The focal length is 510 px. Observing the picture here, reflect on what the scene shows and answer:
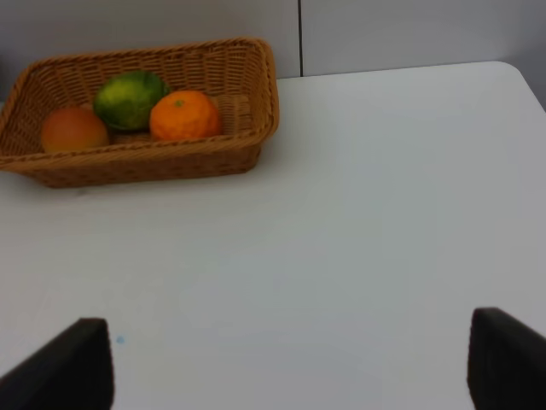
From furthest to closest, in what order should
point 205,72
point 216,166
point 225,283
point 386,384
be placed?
1. point 205,72
2. point 216,166
3. point 225,283
4. point 386,384

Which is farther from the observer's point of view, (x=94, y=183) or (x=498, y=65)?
(x=498, y=65)

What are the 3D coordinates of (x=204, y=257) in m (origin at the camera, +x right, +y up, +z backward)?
(-0.064, -0.046, -0.482)

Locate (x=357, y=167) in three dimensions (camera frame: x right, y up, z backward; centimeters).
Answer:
(9.1, 4.3, -54.4)

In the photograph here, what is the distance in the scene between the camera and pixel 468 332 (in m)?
0.408

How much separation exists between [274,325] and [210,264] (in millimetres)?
89

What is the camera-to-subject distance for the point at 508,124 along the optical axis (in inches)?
22.40

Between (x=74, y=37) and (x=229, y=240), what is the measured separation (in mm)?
321

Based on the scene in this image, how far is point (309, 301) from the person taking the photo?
17.28 inches

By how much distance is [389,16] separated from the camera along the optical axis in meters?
0.597

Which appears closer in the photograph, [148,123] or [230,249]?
[230,249]

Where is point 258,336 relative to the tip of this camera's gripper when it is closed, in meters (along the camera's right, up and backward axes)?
(-0.016, -0.074, -0.302)

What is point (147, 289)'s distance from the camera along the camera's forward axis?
0.463 metres

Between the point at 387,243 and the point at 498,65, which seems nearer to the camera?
the point at 387,243

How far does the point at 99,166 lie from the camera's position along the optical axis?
516mm

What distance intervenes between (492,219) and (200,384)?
30.0 centimetres

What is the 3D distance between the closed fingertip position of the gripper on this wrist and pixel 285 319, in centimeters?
31.7

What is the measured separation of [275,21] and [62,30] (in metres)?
0.247

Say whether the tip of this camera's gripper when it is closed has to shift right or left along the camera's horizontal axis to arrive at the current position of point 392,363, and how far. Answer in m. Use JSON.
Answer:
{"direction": "right", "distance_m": 0.088}

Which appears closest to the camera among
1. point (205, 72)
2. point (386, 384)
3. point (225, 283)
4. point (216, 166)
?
point (386, 384)

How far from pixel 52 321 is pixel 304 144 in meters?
0.310

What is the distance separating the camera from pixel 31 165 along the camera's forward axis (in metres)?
0.493

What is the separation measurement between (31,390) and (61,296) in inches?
15.95

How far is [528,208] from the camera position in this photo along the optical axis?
19.15 inches

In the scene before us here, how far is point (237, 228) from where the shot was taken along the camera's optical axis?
502mm

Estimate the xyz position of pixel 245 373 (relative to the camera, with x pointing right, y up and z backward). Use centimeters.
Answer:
(-2.1, -12.8, -40.1)

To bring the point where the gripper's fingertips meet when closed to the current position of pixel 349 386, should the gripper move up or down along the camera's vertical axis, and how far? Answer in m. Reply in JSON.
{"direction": "down", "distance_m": 0.102}
